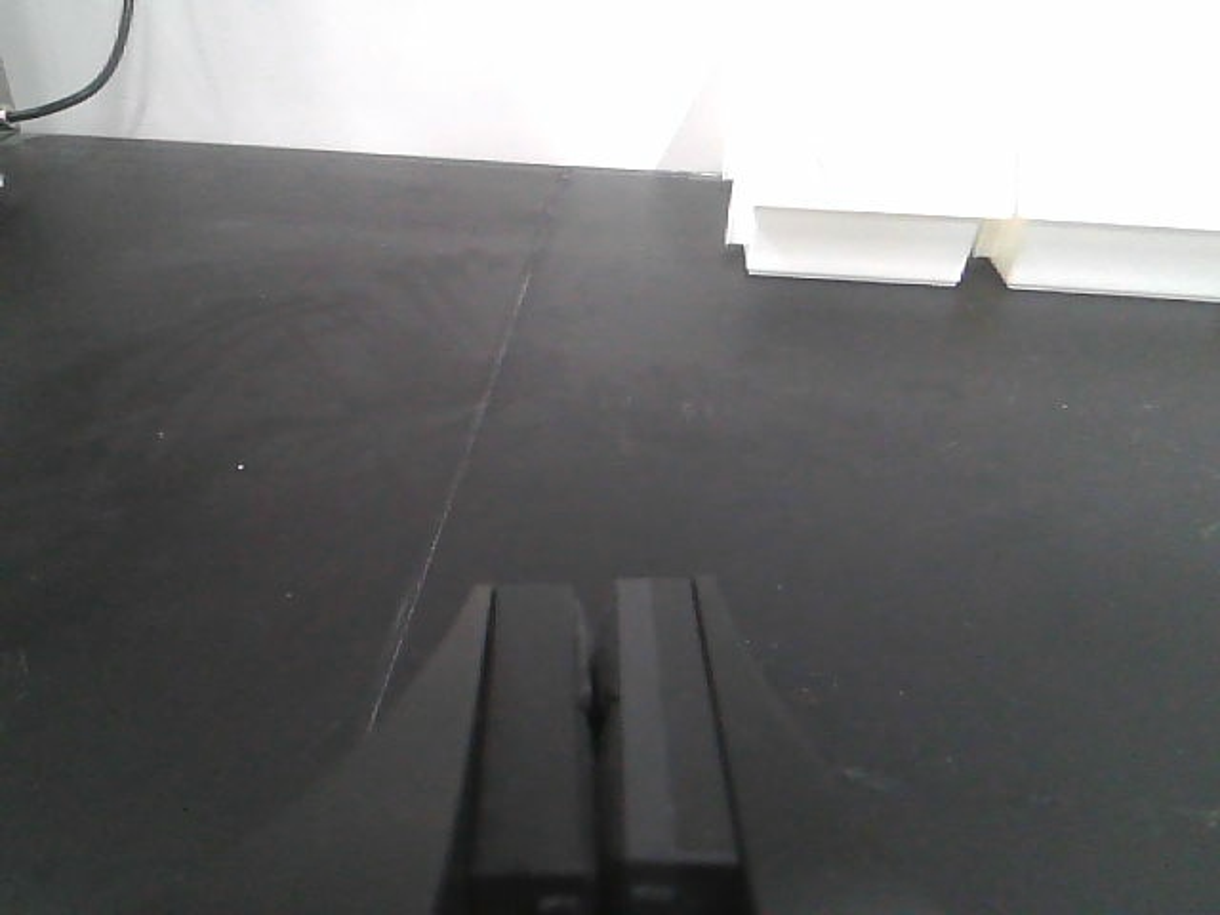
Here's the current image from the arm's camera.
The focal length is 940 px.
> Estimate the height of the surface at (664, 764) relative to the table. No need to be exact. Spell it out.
One hundred seventy-two millimetres.
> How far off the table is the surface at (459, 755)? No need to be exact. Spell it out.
One hundred seventy-four millimetres.
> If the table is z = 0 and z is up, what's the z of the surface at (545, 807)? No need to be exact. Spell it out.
One hundred seventy-two millimetres.
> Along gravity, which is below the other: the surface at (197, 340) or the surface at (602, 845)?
The surface at (197, 340).
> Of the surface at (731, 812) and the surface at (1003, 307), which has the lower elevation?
The surface at (1003, 307).
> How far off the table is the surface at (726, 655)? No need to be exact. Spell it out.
One hundred seventy millimetres.
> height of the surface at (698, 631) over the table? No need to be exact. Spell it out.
One hundred sixty-eight millimetres.
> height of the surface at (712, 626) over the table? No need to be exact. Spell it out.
One hundred sixty-eight millimetres.
